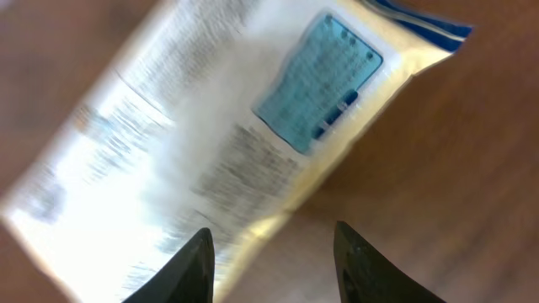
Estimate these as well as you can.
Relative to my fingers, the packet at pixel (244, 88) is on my left.
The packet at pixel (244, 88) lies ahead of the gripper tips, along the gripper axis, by 9.4 centimetres.
